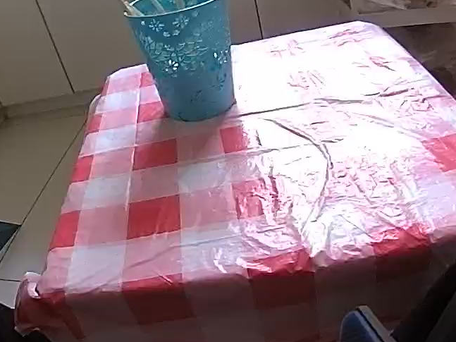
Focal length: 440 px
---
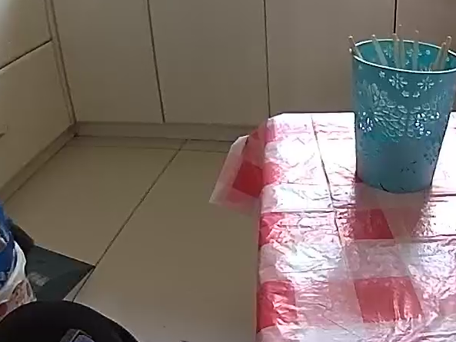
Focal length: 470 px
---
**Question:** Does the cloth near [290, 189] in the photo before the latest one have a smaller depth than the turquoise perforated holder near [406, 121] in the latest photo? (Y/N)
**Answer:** Y

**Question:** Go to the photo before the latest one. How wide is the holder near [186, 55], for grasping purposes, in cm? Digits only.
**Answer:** 11.0

